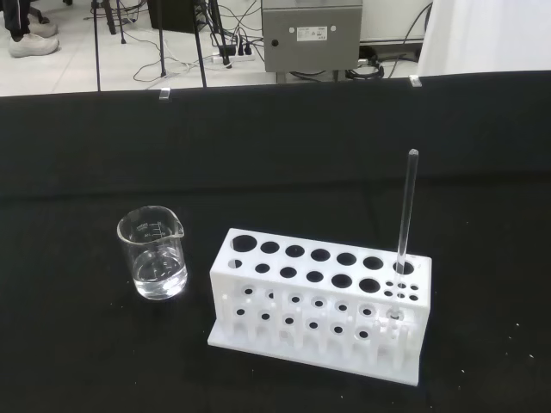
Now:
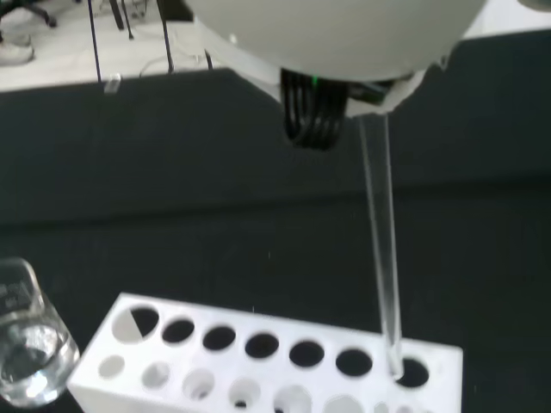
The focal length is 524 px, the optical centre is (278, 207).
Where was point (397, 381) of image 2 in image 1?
[397, 271]
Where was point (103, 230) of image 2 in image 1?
[183, 198]
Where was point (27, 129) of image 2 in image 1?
[105, 124]
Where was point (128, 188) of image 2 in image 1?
[194, 170]
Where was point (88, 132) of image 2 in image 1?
[154, 129]
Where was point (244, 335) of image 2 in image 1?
[309, 250]
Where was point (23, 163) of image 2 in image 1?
[109, 150]
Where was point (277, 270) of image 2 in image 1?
[309, 227]
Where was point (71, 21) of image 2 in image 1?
[64, 22]
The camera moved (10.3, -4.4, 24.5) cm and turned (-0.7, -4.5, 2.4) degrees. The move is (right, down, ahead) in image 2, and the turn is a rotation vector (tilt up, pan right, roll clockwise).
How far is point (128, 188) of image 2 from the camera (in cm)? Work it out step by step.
In image 1: (194, 170)
Lens distortion: small
Corrected for the turn = (194, 170) rotated by (0.7, 4.5, -2.4) degrees = (234, 167)
Parallax in x = 234 − 128 = 106 px
Pixels from centre = 234 − 278 = -44 px
Depth = (focal length × move right − pixels from centre × move ahead) ÷ parallax = (524 × 10.3 − (-44) × 24.5) ÷ 106 = (5397.2 − (-1078)) ÷ 106 = 6475.2 ÷ 106 = 61.1 cm
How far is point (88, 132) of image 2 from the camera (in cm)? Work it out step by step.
In image 1: (154, 129)
Lens distortion: small
Corrected for the turn = (154, 129) rotated by (0.7, 4.5, -2.4) degrees = (193, 128)
Parallax in x = 193 − 88 = 105 px
Pixels from centre = 193 − 278 = -85 px
Depth = (focal length × move right − pixels from centre × move ahead) ÷ parallax = (524 × 10.3 − (-85) × 24.5) ÷ 105 = (5397.2 − (-2082.5)) ÷ 105 = 7479.7 ÷ 105 = 71.2 cm
